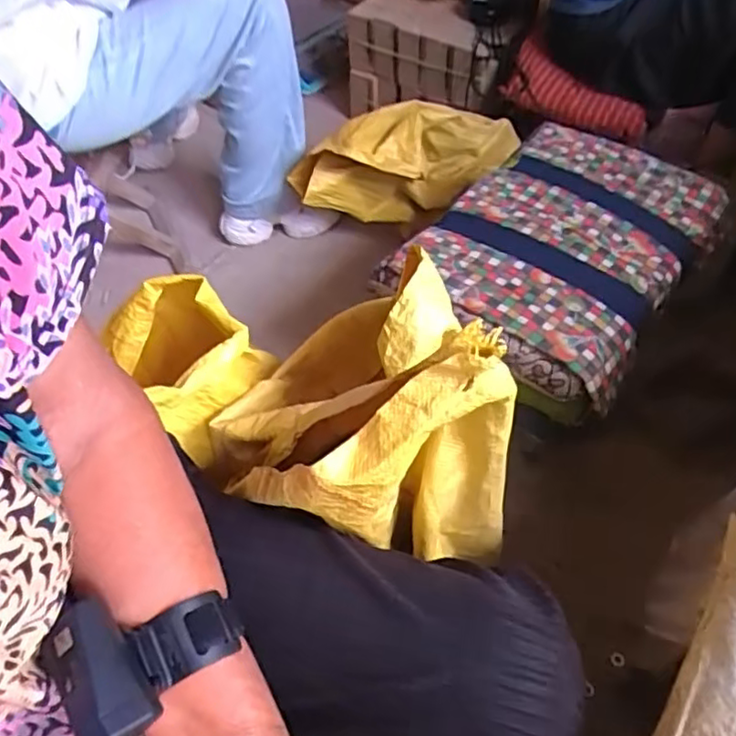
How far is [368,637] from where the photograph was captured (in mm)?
366

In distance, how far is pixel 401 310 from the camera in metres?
0.516

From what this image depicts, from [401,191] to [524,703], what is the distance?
37.89 inches

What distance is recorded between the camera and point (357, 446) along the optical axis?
1.273ft

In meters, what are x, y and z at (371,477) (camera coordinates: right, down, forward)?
(0.003, 0.066, 0.385)

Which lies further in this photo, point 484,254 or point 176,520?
point 484,254

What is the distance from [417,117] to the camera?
1.110 metres

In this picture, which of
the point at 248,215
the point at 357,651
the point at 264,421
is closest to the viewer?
the point at 357,651

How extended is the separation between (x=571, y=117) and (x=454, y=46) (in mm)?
282

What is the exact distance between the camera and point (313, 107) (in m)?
1.594

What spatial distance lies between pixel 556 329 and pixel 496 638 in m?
0.442

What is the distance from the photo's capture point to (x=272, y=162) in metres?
1.175

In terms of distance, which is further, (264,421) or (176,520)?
(264,421)

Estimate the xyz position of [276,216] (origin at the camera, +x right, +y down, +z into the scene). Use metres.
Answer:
(-0.180, -0.300, 1.265)

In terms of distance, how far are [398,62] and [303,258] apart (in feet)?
1.617

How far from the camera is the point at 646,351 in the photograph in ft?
3.502

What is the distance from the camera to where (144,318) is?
0.699 m

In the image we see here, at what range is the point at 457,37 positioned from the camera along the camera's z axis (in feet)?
4.072

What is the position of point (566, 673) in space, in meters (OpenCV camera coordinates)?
(0.110, 0.168, 0.348)

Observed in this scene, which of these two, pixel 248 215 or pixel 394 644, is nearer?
pixel 394 644

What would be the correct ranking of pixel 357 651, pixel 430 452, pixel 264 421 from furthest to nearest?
1. pixel 264 421
2. pixel 430 452
3. pixel 357 651

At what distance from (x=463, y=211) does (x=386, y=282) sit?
16.7cm

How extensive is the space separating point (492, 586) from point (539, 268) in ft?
1.631
